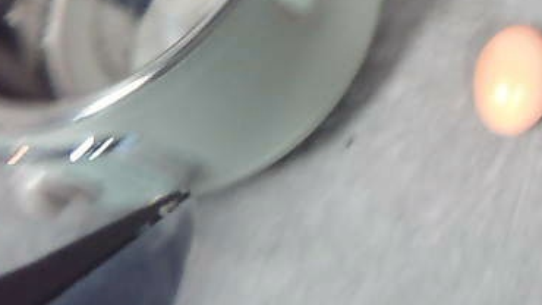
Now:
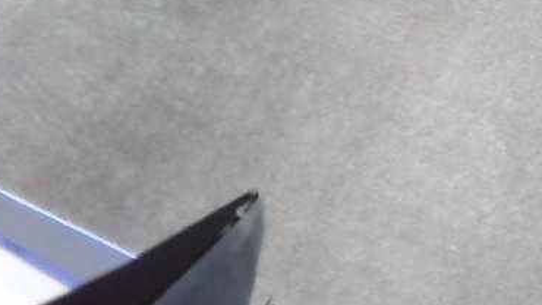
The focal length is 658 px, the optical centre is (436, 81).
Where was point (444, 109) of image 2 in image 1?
out of view
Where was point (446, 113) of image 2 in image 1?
out of view
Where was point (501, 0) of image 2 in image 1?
[395, 245]
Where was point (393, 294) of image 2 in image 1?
out of view
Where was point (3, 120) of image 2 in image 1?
out of view
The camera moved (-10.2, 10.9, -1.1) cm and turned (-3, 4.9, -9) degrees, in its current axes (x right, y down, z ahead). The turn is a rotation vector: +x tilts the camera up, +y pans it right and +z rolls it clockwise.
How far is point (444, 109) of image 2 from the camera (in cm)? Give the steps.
Match in image 1: out of view, so can't triangulate
Depth ≈ 35.1 cm
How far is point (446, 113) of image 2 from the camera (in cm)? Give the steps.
Match in image 1: out of view, so can't triangulate
Depth ≈ 35.1 cm
